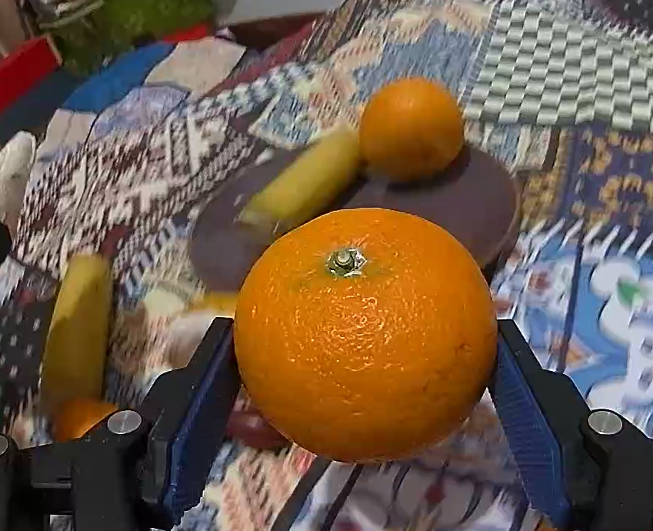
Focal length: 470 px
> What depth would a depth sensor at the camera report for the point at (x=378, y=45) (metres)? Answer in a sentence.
Its depth is about 0.447 meters.
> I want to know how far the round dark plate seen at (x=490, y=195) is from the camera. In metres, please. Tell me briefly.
Maybe 0.256 meters.
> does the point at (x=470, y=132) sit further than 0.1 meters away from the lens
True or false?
True
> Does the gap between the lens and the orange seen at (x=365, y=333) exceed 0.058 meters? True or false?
True
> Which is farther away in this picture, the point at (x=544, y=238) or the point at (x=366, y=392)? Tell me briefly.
Looks like the point at (x=544, y=238).
